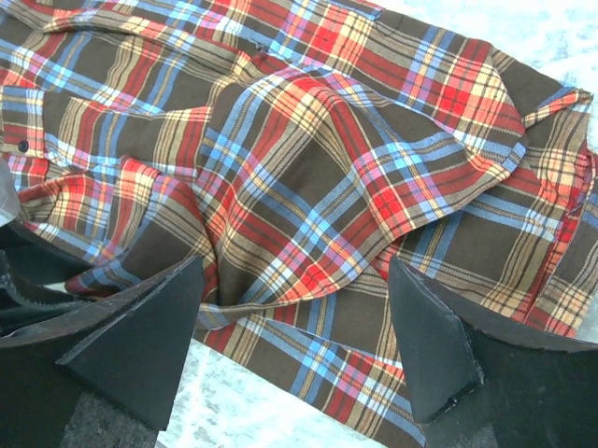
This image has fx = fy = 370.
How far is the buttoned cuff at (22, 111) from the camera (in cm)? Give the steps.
True size ≈ 6.7 cm
Opposite edges: (22, 88), (22, 155)
Apparent size = 155 - 88 = 67 px
Depth = focal length * true size / apparent size = 370 * 6.7 / 67 = 37.0 cm
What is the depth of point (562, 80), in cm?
28.8
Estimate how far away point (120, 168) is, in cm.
33.1
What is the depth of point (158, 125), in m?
0.332
